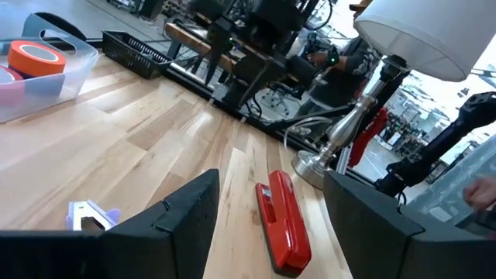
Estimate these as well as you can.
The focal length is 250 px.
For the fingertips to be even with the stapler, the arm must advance 19 cm.
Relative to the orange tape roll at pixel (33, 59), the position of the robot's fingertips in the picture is lower.
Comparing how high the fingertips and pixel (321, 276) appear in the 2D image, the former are higher.
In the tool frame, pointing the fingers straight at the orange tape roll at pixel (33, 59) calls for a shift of 30 cm to the left and 5 cm up.
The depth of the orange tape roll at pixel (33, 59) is 34 cm.
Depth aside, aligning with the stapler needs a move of 4 cm to the right and 18 cm down.
